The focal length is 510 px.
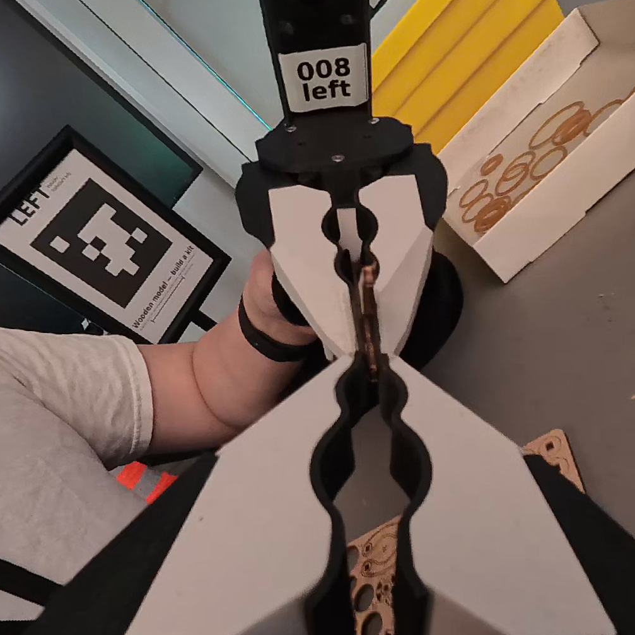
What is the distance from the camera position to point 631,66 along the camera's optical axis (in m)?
0.348

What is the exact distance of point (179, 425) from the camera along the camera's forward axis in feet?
1.522

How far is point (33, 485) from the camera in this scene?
34.6cm

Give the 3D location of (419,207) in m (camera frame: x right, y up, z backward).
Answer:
(0.042, 0.040, -0.207)

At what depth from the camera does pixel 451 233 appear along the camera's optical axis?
411mm

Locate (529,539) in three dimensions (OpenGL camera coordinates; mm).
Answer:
(33, -34, -70)

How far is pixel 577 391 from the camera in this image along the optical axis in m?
0.202

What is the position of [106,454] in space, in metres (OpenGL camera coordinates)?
(-0.176, -0.124, -0.446)

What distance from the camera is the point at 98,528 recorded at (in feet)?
1.145

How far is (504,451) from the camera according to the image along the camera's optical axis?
8.9 cm

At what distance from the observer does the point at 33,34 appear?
1.341 meters

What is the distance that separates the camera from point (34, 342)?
436mm
